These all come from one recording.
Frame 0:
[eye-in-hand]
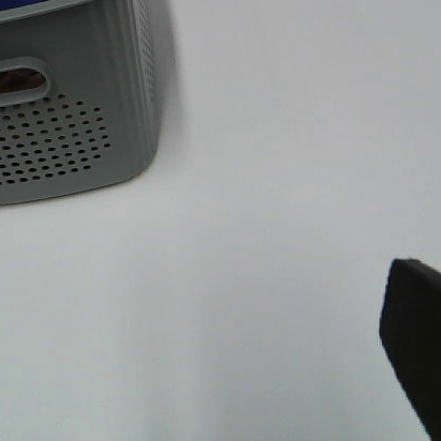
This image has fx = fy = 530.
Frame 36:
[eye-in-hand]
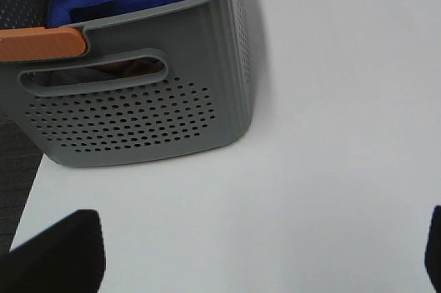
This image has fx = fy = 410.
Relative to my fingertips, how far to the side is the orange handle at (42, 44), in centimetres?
15.9 left

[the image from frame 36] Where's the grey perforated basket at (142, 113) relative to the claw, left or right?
left

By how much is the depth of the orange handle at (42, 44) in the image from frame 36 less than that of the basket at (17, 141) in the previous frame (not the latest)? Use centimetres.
8.2

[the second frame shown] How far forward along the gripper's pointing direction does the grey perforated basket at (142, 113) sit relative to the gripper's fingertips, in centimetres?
26.2

